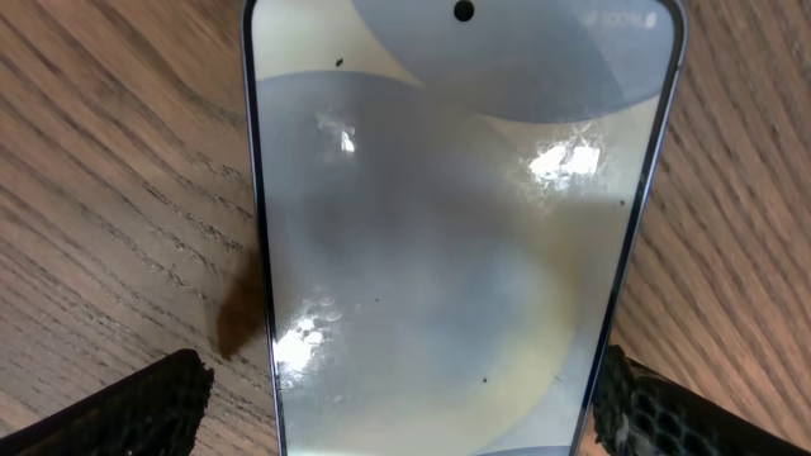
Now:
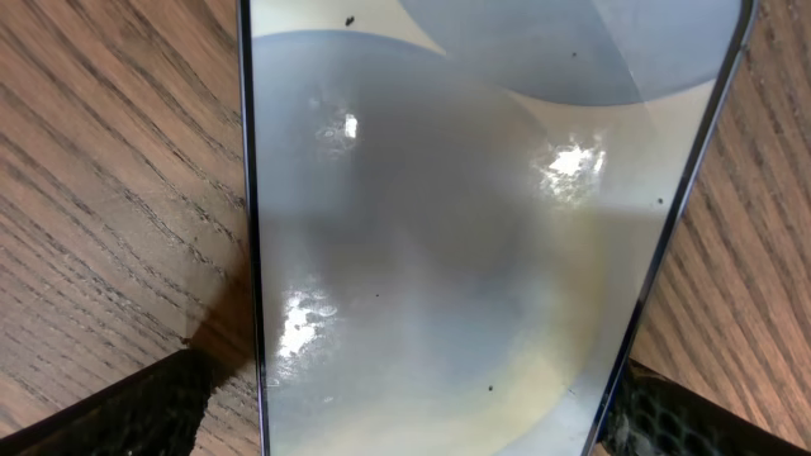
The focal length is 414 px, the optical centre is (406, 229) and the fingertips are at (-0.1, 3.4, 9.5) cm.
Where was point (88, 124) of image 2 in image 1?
[72, 171]
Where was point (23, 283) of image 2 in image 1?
[22, 313]
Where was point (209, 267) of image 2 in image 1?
[188, 290]
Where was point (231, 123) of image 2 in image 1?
[197, 162]
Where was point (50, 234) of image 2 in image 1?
[44, 268]
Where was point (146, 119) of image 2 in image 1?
[123, 163]
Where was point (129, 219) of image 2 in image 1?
[114, 251]
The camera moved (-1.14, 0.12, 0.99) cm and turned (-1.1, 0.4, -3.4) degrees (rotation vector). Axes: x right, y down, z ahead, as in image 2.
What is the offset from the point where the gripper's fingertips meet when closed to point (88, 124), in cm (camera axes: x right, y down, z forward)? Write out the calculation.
In image 1: (72, 171)
Lens distortion: small
Without the rotation = (72, 171) rotated by (1.1, -0.4, 3.4) degrees = (70, 143)
Shift in y = 143 - 124 = 19 px
Pixels from centre = 143 - 229 = -86 px
Depth = (focal length * move down - pixels from centre * move ahead) / shift = (414 * 0.12 - (-86) * 0.99) / 19 = (49.68 - (-85.14)) / 19 = 134.82 / 19 = 7.1 cm
Right of the camera = (x - centre x) * depth / focal length = (88 - 406) * 7.1 / 414 = -5.5 cm
Down from the camera = (y - centre y) * depth / focal length = (124 - 229) * 7.1 / 414 = -1.8 cm
Offset = (right, down, depth) - fingertips = (-5.5, -1.8, 7.1) - (-0.1, 3.4, 9.5) = (-5.4, -5.2, -2.4) cm
Would closing now pinch that exact spot? no
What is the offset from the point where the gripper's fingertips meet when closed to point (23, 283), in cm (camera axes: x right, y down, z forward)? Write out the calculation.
In image 1: (22, 313)
Lens distortion: small
Without the rotation = (22, 313) rotated by (1.1, -0.4, 3.4) degrees = (14, 282)
Shift in x = 14 - 23 = -9 px, too small to triangulate
Depth: about 9.0 cm
Right of the camera = (x - centre x) * depth / focal length = (23 - 406) * 9.0 / 414 = -8.3 cm
Down from the camera = (y - centre y) * depth / focal length = (283 - 229) * 9.0 / 414 = 1.2 cm
Offset = (right, down, depth) - fingertips = (-8.3, 1.2, 9.0) - (-0.1, 3.4, 9.5) = (-8.2, -2.2, -0.5) cm
Would closing now pinch that exact spot? no
